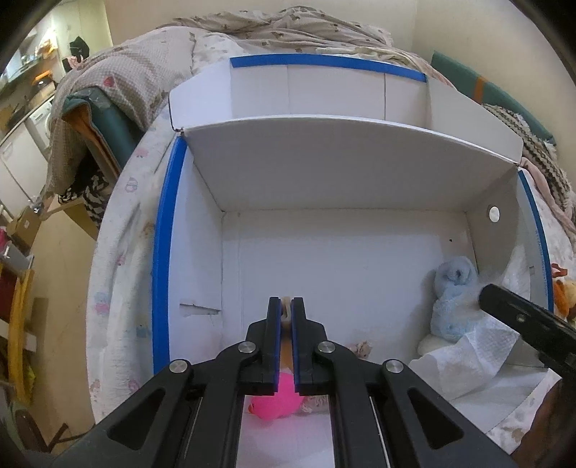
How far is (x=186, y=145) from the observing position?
0.432ft

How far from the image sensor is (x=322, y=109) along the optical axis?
30.2 centimetres

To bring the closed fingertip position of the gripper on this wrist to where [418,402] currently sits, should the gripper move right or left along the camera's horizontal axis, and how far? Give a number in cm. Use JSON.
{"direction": "right", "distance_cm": 4.2}

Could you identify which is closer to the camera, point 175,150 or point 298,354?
point 298,354

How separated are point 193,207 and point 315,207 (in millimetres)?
133

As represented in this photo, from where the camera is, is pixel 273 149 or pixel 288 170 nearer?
pixel 273 149

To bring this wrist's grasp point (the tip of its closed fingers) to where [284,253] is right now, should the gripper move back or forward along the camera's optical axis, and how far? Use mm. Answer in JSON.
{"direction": "forward", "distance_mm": 95}

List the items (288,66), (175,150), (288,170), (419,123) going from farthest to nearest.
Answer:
(419,123), (288,66), (288,170), (175,150)

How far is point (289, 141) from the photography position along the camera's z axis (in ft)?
0.47

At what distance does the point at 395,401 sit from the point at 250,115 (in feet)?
1.20

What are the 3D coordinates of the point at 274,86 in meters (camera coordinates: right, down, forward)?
(-0.016, -0.244, 0.280)

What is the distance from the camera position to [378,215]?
0.784 feet

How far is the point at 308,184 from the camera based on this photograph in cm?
19.5

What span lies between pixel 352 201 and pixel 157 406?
0.23 m

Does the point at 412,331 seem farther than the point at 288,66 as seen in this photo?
No

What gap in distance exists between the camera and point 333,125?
0.13 m

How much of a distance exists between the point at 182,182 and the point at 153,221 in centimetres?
15.5

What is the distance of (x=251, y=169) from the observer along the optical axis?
17.1 centimetres

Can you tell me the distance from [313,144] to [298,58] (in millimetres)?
245

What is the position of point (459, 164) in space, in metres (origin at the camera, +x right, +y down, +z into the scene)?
(0.165, -0.077, 0.152)

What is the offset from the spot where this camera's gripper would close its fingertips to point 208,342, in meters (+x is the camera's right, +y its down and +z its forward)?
(-0.062, 0.043, 0.029)

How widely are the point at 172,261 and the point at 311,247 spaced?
14.5 cm

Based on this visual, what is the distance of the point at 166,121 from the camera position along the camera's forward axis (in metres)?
0.33

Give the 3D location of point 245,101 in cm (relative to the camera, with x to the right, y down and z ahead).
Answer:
(-6.2, -22.4, 29.0)

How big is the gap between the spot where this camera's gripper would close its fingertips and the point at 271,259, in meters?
0.10

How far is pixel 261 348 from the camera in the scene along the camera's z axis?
0.262 ft

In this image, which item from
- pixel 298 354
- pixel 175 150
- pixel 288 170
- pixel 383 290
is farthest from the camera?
pixel 383 290
